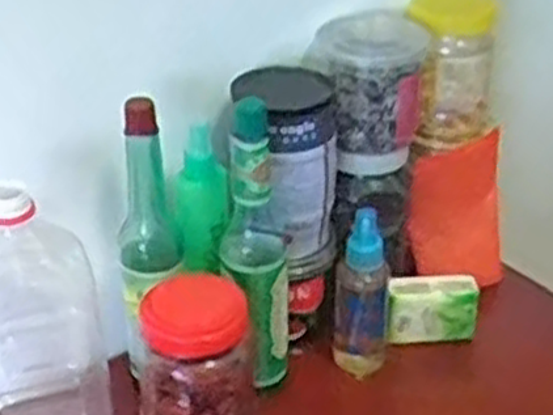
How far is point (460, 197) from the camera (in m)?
0.822
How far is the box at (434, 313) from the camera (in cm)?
77.8
